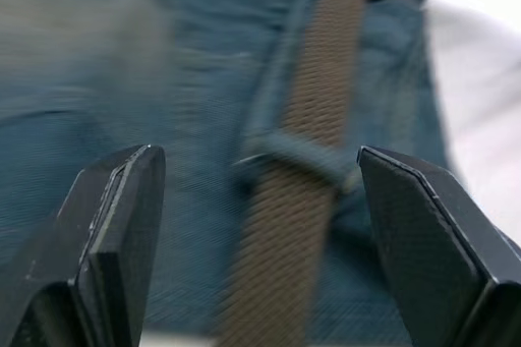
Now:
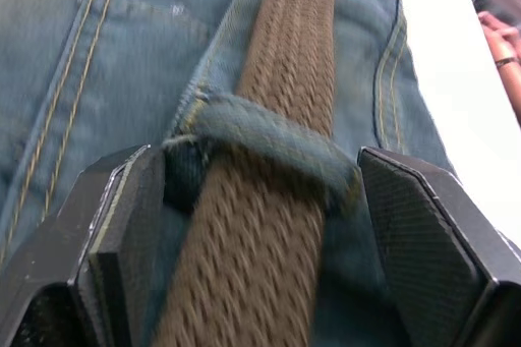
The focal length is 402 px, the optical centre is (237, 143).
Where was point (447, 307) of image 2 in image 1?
on the gripper
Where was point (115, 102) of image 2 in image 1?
[205, 126]
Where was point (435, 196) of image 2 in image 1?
on the gripper
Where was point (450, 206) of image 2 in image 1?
on the gripper
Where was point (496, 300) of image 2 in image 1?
on the gripper
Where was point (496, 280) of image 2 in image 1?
on the gripper
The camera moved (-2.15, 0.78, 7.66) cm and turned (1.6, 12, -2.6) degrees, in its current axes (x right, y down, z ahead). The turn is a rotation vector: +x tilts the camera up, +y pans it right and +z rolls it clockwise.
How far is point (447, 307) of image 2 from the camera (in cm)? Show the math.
Match in image 1: it moves with the camera, so can't triangulate
Depth ≈ 6.2 cm
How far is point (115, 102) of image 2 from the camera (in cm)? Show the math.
Match in image 1: (205, 126)
Lens distortion: small
Corrected for the turn = (205, 126) rotated by (-1.6, -12, 2.6) degrees = (118, 133)
Disparity in y = 133 - 102 = 31 px
Pixels from centre = 133 - 143 = -10 px
Depth = (focal length · move down - pixels from centre · move ahead) / disparity = (402 · 0.78 - (-10) · 7.66) / 31 = (313.56 - (-76.6)) / 31 = 390.16 / 31 = 12.6 cm
